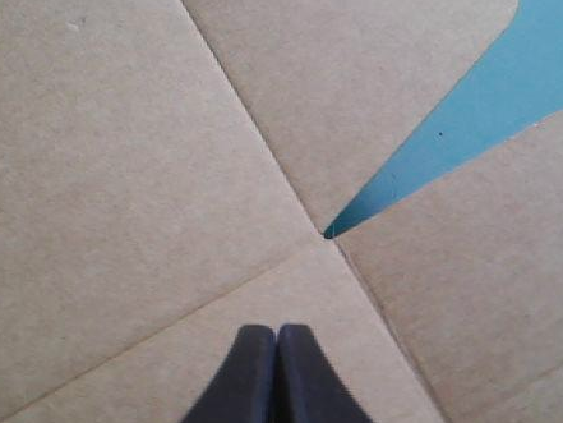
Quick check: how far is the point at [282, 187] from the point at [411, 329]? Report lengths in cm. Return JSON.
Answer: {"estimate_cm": 7.3}
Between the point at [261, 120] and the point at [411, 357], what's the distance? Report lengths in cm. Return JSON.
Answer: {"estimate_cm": 11.1}
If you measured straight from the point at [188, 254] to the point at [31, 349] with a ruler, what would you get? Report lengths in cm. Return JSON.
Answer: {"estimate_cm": 6.6}
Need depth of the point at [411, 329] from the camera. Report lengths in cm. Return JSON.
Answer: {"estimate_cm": 23.5}
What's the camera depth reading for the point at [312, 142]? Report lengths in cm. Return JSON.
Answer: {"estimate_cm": 25.9}
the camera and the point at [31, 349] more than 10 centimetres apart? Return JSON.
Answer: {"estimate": true}
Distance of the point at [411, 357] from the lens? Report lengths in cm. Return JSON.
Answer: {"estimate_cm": 23.2}
